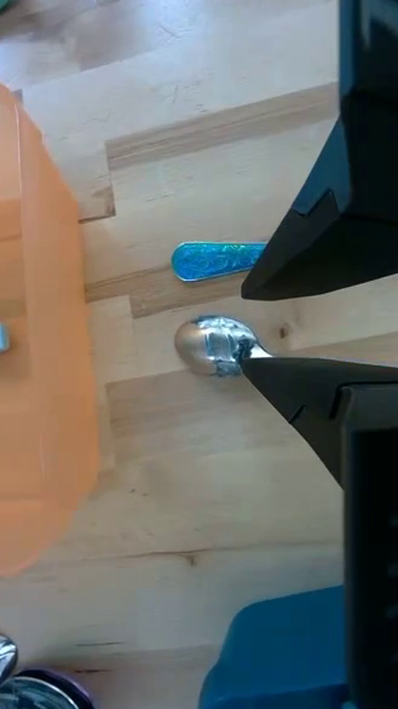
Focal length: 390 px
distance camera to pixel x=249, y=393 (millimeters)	194
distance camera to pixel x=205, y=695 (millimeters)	129
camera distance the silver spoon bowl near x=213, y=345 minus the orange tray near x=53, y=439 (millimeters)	49
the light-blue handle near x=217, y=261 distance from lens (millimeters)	199
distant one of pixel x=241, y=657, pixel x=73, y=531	pixel x=73, y=531
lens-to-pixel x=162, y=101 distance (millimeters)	213
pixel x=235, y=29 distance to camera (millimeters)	210
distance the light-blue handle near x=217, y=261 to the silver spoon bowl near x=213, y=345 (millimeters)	42
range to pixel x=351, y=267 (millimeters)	84
